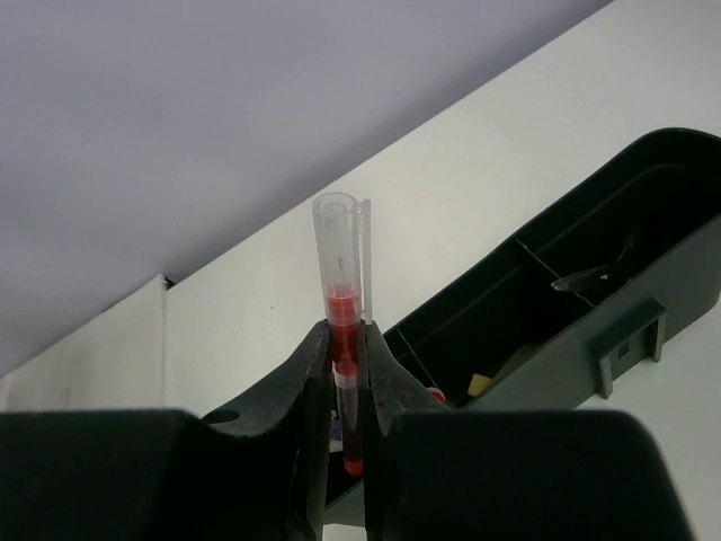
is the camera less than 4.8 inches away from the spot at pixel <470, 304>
no
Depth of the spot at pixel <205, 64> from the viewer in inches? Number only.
14.3
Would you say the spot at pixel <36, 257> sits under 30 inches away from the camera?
yes
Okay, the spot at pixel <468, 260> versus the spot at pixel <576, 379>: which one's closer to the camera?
spot at pixel <576, 379>
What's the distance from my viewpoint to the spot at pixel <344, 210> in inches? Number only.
4.4
